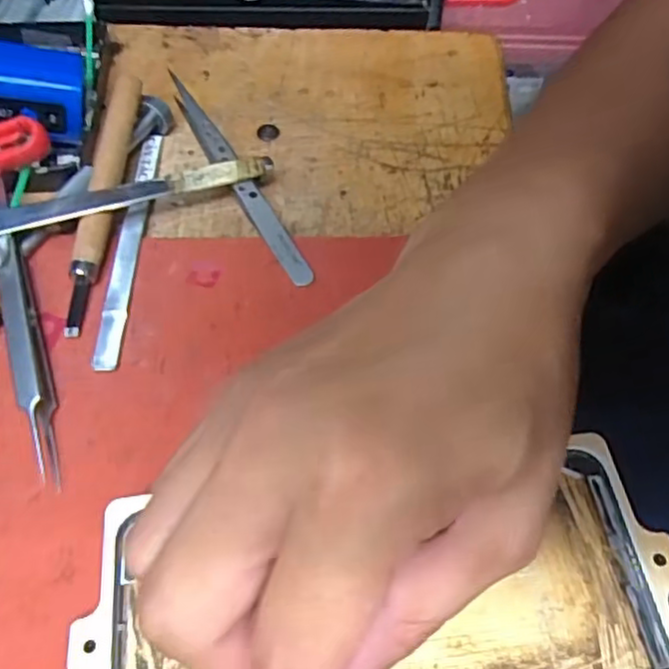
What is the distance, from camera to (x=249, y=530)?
0.146 meters

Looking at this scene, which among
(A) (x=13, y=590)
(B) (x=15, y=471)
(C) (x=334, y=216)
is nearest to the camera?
(A) (x=13, y=590)

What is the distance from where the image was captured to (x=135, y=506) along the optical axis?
8.25 inches

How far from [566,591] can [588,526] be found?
0.022 m

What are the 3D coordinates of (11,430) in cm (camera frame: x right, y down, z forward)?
(-11.2, 3.3, 23.0)

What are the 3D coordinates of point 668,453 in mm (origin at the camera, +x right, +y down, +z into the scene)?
(191, 68, 379)

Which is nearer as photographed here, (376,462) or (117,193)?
(376,462)

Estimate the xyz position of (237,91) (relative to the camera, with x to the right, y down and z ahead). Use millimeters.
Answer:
(-49, -122, 331)

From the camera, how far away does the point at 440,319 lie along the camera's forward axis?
16.5 cm

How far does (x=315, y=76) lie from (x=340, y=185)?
0.075 m

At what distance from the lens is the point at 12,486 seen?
0.722ft

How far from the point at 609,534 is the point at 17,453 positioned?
19.6 centimetres

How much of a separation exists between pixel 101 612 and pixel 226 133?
0.217 metres

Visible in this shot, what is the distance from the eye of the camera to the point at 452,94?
33.0cm

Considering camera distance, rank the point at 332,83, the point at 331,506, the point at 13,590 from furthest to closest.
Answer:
the point at 332,83
the point at 13,590
the point at 331,506

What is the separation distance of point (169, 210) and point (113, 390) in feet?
0.304

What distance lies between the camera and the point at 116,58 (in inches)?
13.59

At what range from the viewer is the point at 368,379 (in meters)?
0.148

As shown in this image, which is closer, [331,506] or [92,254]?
[331,506]

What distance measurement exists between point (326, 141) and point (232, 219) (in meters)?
0.063

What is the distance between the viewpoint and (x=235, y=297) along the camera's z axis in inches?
10.29

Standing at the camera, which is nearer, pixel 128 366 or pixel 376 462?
pixel 376 462

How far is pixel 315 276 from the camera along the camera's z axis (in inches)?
10.45
